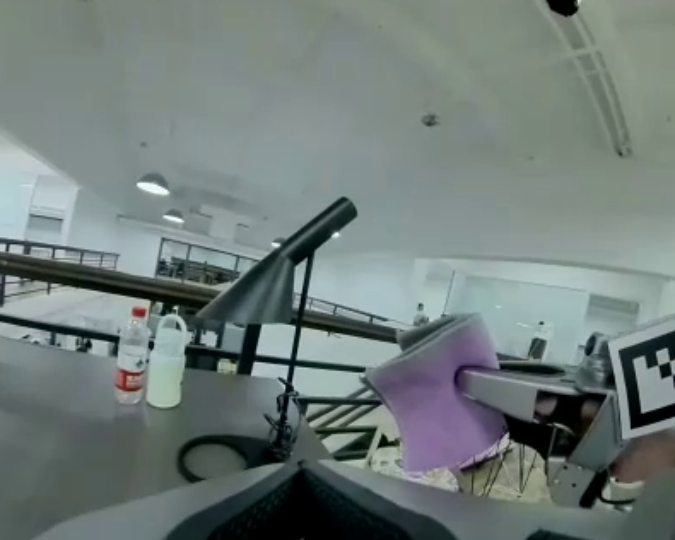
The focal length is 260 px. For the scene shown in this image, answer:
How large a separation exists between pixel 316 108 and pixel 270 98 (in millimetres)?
589

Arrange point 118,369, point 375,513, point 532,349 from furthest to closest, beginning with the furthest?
point 532,349 → point 118,369 → point 375,513

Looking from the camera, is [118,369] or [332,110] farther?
[332,110]

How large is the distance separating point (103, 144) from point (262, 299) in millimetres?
4905

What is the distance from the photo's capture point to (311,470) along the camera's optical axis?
0.264ft

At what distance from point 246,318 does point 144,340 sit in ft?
1.083

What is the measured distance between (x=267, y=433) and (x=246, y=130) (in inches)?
161.74

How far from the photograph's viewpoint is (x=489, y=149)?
310.7 centimetres

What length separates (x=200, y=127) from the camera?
3416 millimetres

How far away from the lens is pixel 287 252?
1.332 ft

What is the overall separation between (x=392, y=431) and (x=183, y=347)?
2.760 ft

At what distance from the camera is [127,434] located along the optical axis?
1.052 ft

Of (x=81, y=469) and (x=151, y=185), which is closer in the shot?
(x=81, y=469)

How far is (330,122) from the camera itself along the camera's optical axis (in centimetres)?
340.7

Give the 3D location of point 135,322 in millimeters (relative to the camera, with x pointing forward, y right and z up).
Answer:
(444, -429, -93)

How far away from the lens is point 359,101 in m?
3.038

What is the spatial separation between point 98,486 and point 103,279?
2.324 feet

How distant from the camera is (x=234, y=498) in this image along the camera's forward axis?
5.6cm

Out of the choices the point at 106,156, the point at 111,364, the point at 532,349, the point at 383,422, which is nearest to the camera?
the point at 111,364

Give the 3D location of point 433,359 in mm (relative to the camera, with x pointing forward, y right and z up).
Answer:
(224, 91, -80)

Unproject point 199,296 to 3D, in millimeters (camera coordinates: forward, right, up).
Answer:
(826, -485, -78)

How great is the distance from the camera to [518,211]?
3546 millimetres

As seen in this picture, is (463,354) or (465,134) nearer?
(463,354)
